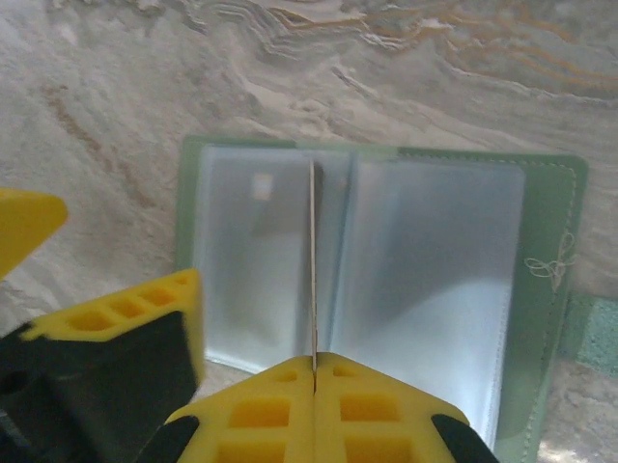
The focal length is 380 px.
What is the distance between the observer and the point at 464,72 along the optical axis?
129 millimetres

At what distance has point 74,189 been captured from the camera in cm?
22.6

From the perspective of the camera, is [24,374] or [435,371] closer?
[24,374]

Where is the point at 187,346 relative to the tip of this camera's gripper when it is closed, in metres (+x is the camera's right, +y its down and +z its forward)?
(-0.040, 0.001, 0.027)

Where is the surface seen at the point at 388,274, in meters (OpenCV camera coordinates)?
(0.030, 0.016, 0.143)

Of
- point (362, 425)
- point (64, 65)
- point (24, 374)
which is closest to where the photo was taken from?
point (362, 425)

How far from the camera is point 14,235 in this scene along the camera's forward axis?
0.578ft

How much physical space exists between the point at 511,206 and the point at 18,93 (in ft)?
0.989

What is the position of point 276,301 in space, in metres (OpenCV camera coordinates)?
(-0.014, 0.029, 0.155)

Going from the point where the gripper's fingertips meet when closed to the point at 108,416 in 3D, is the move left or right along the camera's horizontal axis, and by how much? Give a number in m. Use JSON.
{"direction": "left", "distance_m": 0.053}

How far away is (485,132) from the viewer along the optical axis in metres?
0.127

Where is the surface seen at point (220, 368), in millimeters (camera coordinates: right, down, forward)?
(-43, 66, 180)

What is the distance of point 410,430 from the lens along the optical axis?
0.059 meters

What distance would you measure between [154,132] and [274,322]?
118 mm

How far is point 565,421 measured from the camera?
11.9cm

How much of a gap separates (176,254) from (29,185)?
0.449 ft

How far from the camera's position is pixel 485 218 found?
0.419 ft

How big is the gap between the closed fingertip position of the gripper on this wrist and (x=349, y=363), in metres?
0.012

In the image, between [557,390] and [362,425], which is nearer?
[362,425]

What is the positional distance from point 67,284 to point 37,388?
0.174m

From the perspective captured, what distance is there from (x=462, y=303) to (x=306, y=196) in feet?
0.225

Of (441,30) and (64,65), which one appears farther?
(64,65)

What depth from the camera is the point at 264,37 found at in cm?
16.4

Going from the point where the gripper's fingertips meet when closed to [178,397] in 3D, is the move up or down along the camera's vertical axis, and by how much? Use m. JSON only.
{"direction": "down", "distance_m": 0.019}

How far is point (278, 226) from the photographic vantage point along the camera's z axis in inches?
5.96

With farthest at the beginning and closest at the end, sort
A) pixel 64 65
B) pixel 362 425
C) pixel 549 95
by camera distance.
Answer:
pixel 64 65
pixel 549 95
pixel 362 425

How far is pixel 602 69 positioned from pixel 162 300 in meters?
0.155
